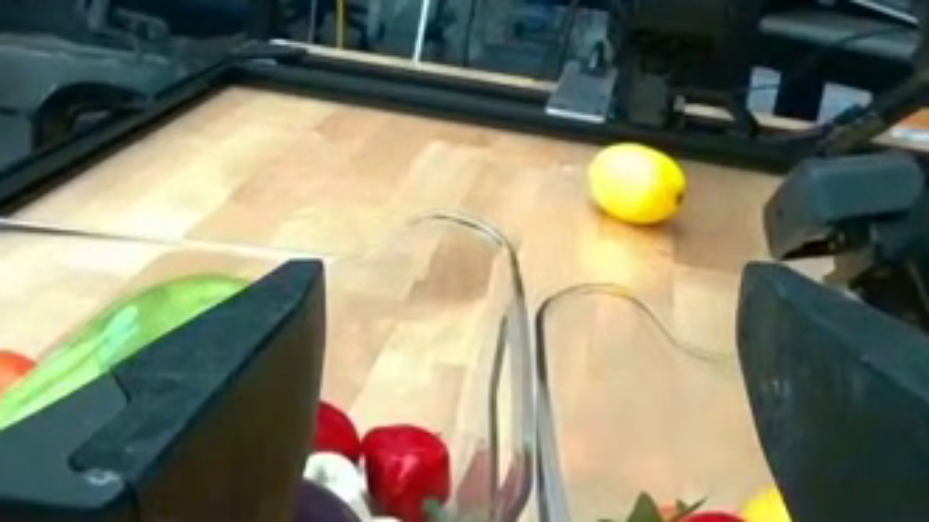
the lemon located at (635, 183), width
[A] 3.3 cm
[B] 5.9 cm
B
